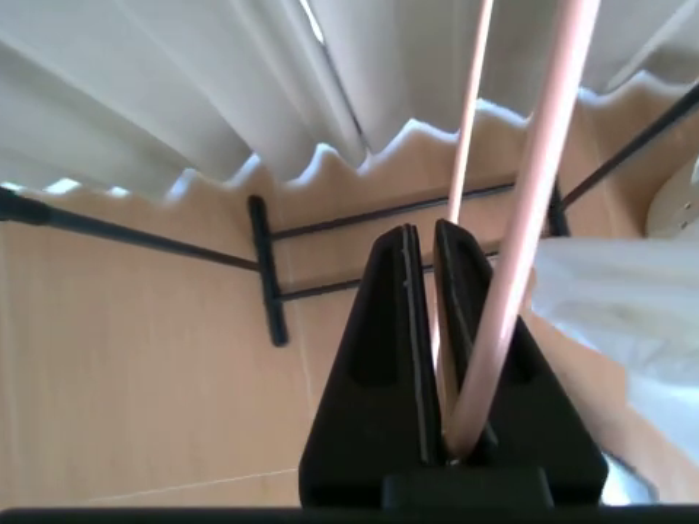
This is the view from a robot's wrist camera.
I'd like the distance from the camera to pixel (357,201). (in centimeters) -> 127.1 centimeters
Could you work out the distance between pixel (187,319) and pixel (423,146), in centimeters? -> 78.1 centimeters
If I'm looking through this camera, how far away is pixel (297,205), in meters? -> 1.299 meters
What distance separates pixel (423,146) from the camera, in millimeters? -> 1259 millimeters
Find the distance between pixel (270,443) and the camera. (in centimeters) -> 122.7 centimeters
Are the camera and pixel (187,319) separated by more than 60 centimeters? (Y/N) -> Y
